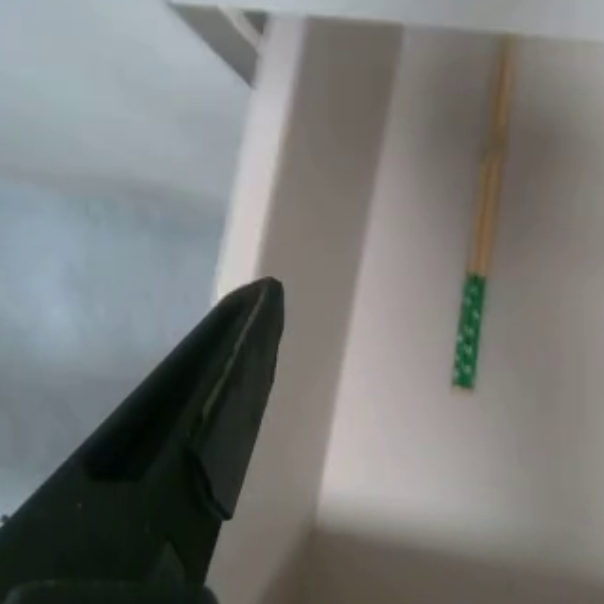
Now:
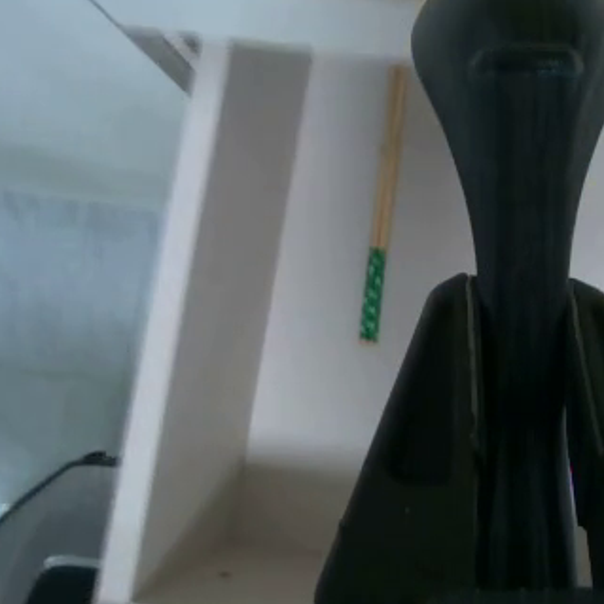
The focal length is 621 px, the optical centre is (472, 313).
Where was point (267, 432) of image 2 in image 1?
[344, 494]
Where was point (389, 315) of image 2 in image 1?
[486, 357]
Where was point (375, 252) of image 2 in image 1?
[473, 280]
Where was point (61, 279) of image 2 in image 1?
[135, 301]
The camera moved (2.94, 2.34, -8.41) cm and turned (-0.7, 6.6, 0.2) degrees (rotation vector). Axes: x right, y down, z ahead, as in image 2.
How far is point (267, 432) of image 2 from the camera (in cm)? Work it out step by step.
Same point in image 1: (344, 494)
Lens distortion: small
Without the rotation = (344, 494) rotated by (0.7, -6.6, -0.2) degrees = (269, 492)
Shift in y = 492 - 432 = 60 px
Pixels from centre = 492 - 313 = 179 px
Depth = (focal length × move down - pixels from centre × move ahead) / shift = (621 × 2.34 - 179 × (-8.41)) / 60 = (1453.14 - (-1505.39)) / 60 = 2958.53 / 60 = 49.3 cm
